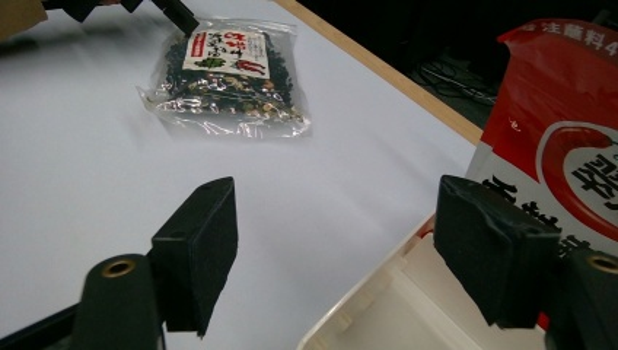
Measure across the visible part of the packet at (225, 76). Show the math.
Real span ≈ 17.1 cm
Opposite edges: (154, 73), (297, 80)
Span in the image = √((297 − 154)² + (80 − 73)²) = 143 px
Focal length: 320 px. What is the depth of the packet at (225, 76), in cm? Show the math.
Distance from the camera = focal length × real span ÷ span in the image = 320 × 17.1 ÷ 143 = 38.3 cm
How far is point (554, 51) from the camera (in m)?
0.152
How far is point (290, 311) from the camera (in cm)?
23.9
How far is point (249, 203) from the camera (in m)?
0.295
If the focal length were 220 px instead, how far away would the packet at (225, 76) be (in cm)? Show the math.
Distance from the camera = focal length × real span ÷ span in the image = 220 × 17.1 ÷ 143 = 26.3 cm
